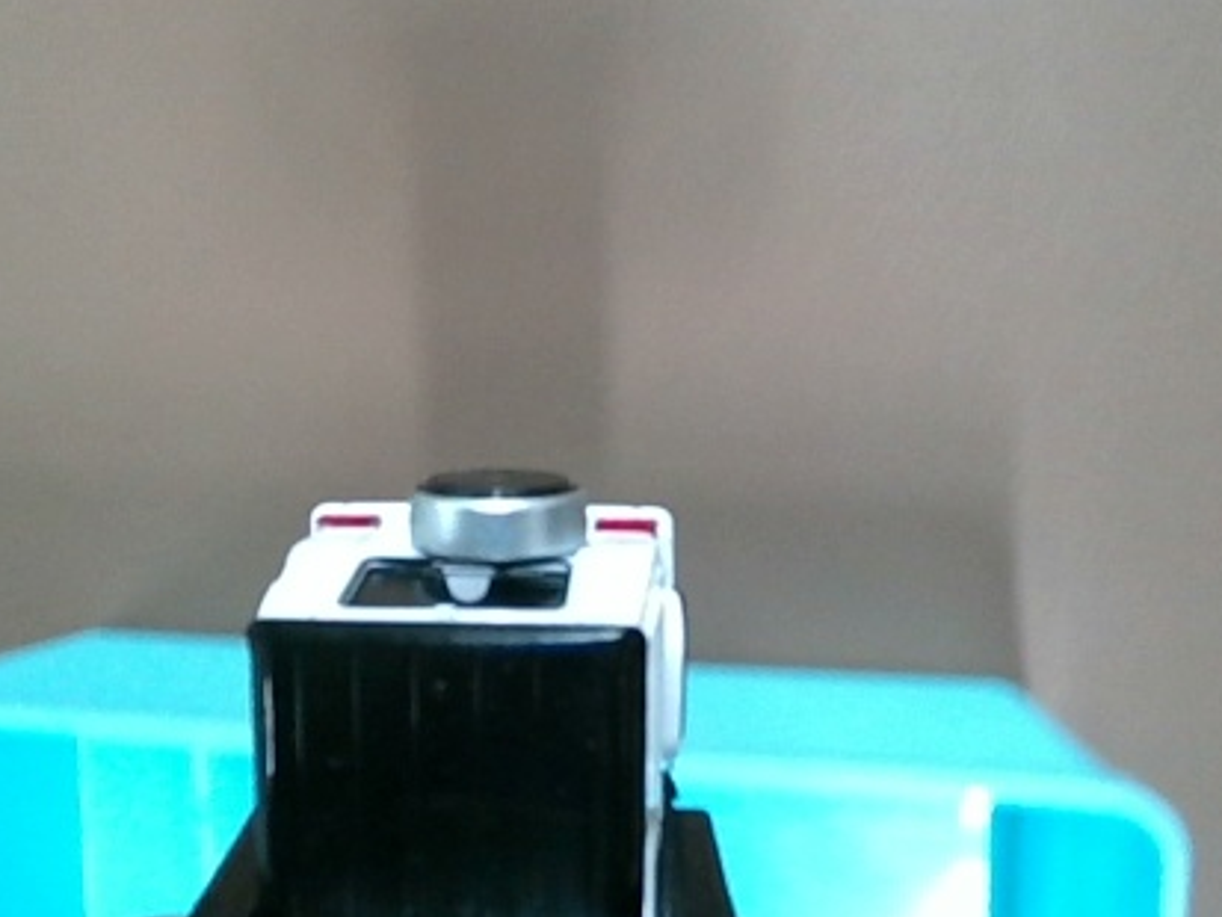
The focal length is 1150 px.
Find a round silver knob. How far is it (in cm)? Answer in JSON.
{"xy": [474, 516], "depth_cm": 13.4}
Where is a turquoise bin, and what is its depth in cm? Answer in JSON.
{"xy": [28, 803], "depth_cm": 36.2}
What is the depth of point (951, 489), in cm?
32.2
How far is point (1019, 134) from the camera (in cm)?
30.8
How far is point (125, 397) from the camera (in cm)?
36.9
